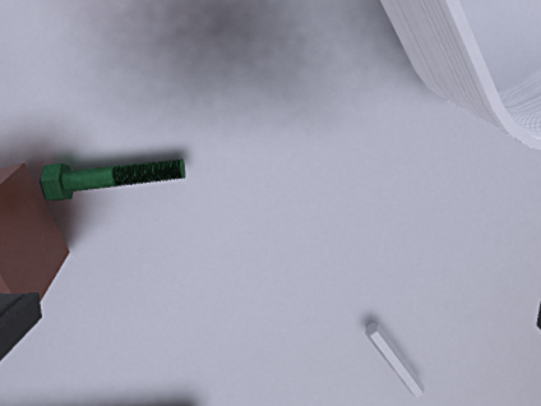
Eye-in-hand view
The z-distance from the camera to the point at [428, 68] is 14.7 cm.
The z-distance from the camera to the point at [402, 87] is 16.8 cm.
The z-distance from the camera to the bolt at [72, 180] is 16.5 cm.
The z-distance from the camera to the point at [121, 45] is 15.4 cm.
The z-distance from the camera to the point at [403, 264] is 20.6 cm.
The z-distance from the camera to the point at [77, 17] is 14.9 cm.
